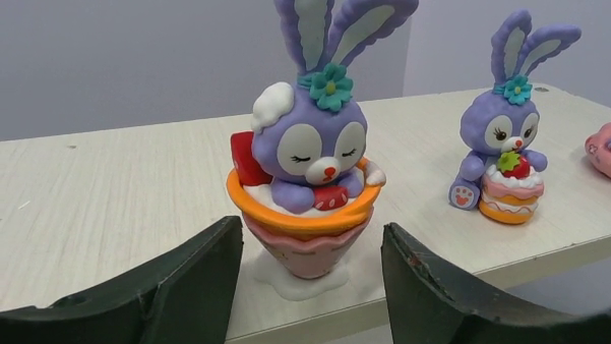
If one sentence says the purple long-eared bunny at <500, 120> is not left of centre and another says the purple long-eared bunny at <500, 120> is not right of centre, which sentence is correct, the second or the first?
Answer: the first
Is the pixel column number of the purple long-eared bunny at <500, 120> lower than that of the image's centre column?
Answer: no
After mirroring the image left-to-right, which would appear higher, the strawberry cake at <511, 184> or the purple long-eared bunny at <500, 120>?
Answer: the purple long-eared bunny
